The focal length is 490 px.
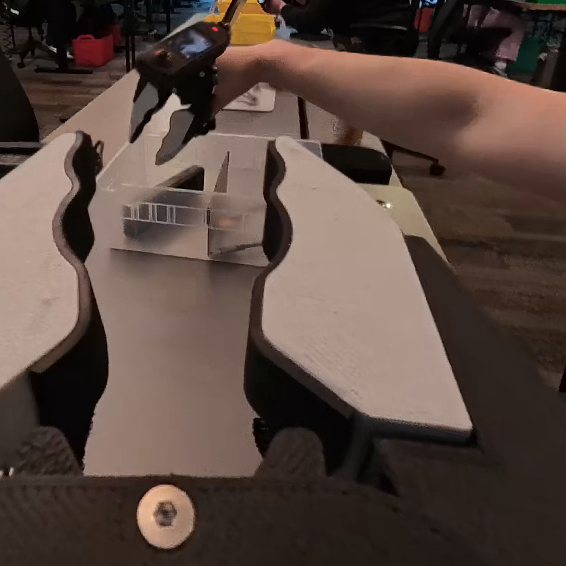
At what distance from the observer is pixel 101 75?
3.96 meters

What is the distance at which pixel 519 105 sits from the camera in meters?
0.47

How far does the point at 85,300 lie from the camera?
7.6 centimetres

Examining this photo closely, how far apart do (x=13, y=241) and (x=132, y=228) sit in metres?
0.54

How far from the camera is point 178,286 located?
23.04 inches

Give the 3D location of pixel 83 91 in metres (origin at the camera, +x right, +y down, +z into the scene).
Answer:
(-1.597, -1.530, 3.512)

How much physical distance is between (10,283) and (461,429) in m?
0.07

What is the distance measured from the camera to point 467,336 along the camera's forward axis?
83 mm

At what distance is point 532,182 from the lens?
0.48 m

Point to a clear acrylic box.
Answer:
[185, 228]

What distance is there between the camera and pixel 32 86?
3.58 metres

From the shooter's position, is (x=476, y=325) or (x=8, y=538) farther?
(x=476, y=325)

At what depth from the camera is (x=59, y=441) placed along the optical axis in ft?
0.20

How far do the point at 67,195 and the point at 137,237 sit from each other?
0.54 metres

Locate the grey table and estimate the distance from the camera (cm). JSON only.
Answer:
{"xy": [167, 380], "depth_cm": 47.2}

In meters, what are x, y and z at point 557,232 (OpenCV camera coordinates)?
(1.083, -0.255, 2.314)

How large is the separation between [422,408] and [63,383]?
4.8 cm
